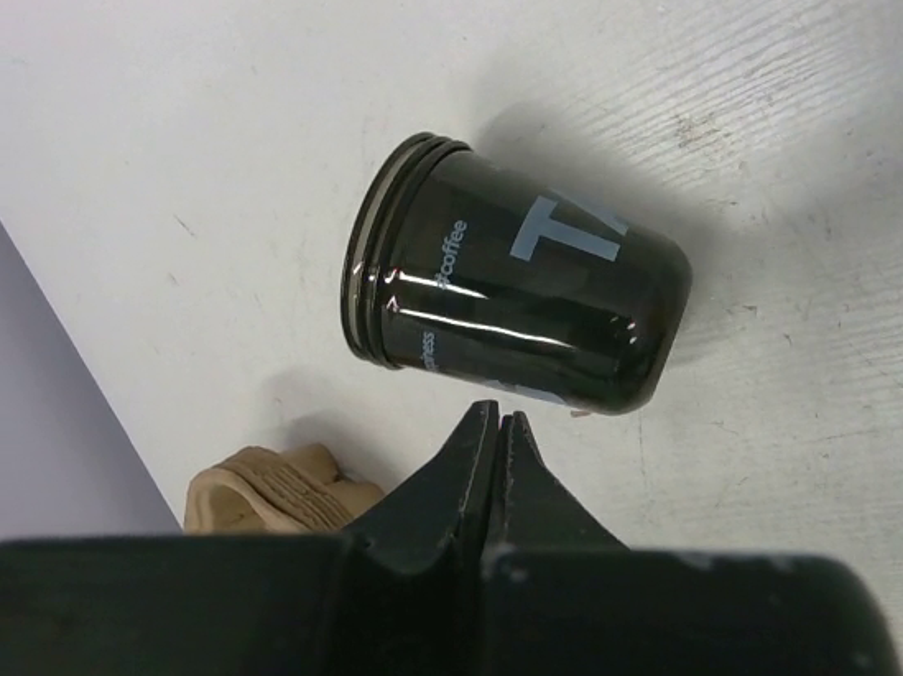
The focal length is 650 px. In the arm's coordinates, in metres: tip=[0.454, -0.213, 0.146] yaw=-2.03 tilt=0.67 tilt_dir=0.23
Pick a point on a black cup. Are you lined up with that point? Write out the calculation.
Black cup: at (486, 277)
Where the gripper would land, going straight down: (591, 340)
Offset right in the image ~ -0.031 m
Offset up in the image ~ 0.018 m
Image right, in the arm's axes = (cos(yaw), sin(yaw)) = (cos(-2.03), sin(-2.03)) = (-0.443, -0.896)
Image up, in the arm's axes = (-sin(yaw), cos(yaw)) = (0.896, -0.443)
Move = offset right * image right + offset up * image up = -0.031 * (-0.443, -0.896) + 0.018 * (0.896, -0.443) = (0.030, 0.020) m
New position = tip + move = (0.454, -0.213) + (0.030, 0.020) = (0.484, -0.193) m
Length of the move = sqrt(0.030**2 + 0.020**2) = 0.036 m
Lined up (within 0.02 m)? 0.036 >= 0.02, so no
